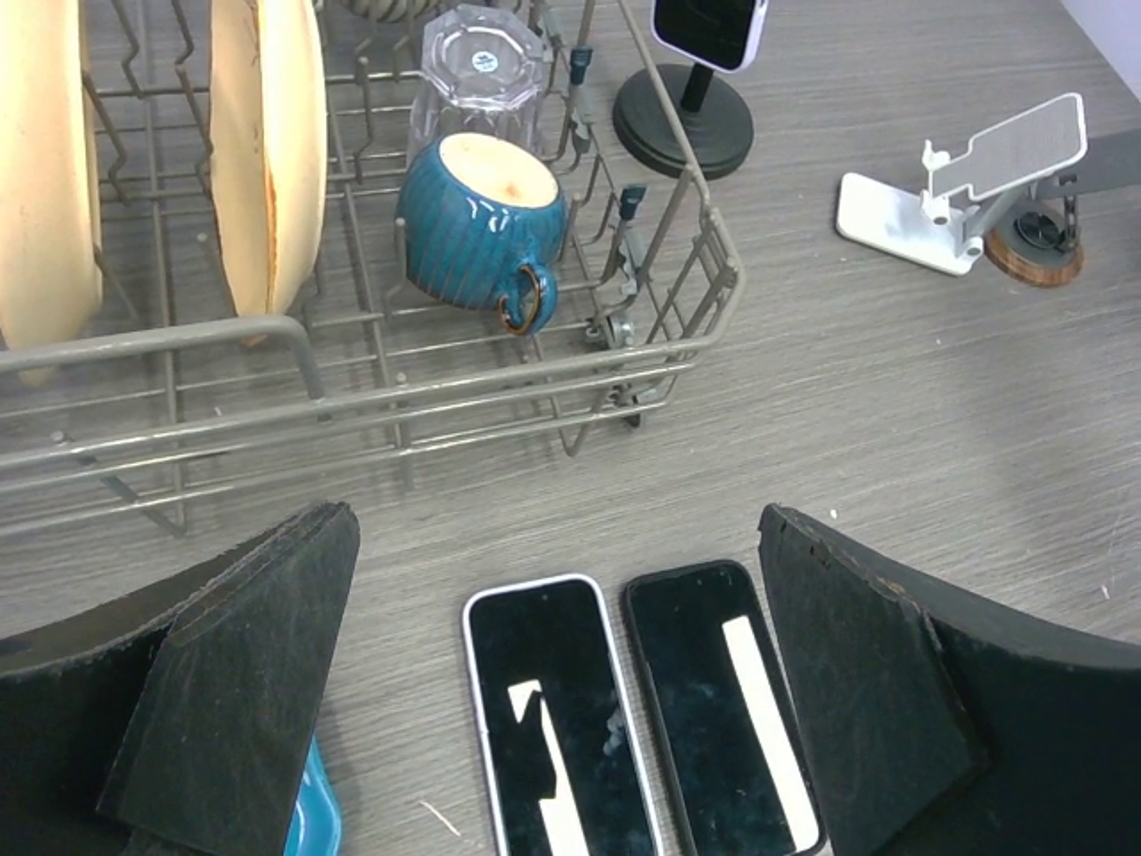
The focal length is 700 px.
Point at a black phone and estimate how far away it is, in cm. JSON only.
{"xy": [564, 771], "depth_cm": 33.6}
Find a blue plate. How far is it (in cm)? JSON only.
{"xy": [314, 830], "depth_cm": 30.3}
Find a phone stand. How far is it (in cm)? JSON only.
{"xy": [715, 115], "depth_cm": 53.7}
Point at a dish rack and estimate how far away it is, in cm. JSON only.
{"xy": [314, 396], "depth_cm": 23.4}
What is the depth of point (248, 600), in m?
0.098
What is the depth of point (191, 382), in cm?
39.1
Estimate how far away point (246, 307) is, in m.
0.377
